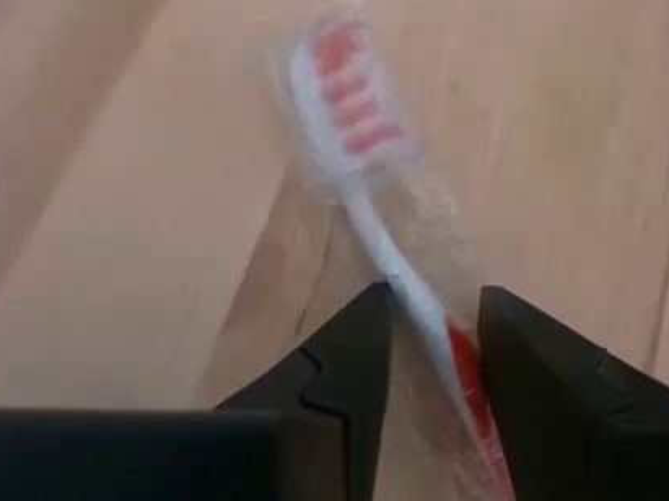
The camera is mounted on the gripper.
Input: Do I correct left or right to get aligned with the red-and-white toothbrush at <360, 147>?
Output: Left.
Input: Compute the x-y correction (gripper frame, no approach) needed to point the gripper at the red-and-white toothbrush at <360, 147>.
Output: 2cm to the left, 3cm up.
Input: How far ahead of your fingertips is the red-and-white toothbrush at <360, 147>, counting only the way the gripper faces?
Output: 1cm.
